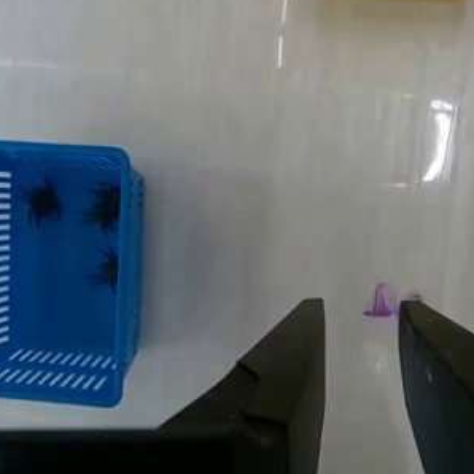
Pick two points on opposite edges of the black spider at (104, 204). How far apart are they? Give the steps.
Physical size: about 2.7 cm
Opposite edges: (98, 222), (111, 185)
Apparent size = sqrt((111 - 98)^2 + (222 - 185)^2) = 39 px
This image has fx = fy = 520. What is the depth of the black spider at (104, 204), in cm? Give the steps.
Depth = focal length * physical size / apparent size = 520 * 2.7 / 39 = 36.0 cm
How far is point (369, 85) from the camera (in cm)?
33.3
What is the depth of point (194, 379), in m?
0.357
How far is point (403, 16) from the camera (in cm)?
32.8
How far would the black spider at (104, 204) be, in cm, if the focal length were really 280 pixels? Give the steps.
Depth = focal length * physical size / apparent size = 280 * 2.7 / 39 = 19.4 cm
